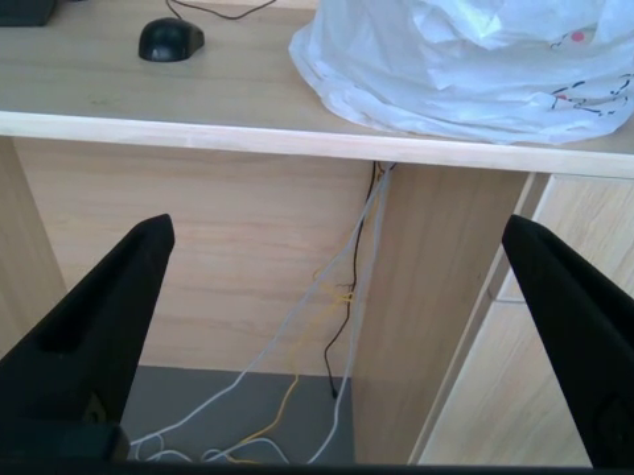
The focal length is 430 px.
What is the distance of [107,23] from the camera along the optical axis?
19.12 inches

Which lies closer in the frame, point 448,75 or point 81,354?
point 81,354

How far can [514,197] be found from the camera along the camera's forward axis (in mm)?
347

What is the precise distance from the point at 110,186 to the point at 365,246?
20.54 inches

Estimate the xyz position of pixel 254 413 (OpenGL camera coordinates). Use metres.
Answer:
(-0.163, -0.450, -1.071)

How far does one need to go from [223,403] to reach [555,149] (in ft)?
3.328

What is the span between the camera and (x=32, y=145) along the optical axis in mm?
774

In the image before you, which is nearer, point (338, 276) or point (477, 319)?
point (477, 319)

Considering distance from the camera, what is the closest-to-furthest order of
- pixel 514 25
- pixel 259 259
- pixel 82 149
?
pixel 514 25, pixel 82 149, pixel 259 259

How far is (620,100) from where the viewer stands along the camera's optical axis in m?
0.291

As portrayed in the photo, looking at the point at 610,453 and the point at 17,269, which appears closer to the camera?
the point at 610,453

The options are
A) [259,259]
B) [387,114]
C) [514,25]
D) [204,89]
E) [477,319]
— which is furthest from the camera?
[259,259]

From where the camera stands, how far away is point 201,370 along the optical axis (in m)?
1.152

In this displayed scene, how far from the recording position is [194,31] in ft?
1.384

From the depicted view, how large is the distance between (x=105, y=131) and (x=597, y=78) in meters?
0.328

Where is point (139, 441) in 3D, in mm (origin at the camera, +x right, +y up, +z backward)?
(-441, -504, -1023)

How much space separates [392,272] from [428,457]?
0.291 meters

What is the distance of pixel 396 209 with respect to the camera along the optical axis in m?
0.715

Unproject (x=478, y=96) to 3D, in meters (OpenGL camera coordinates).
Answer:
(0.098, 0.086, -0.263)

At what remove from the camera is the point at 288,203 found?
845 millimetres

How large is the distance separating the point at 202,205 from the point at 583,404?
822mm

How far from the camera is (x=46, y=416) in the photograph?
0.215 feet

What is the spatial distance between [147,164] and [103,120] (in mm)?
540
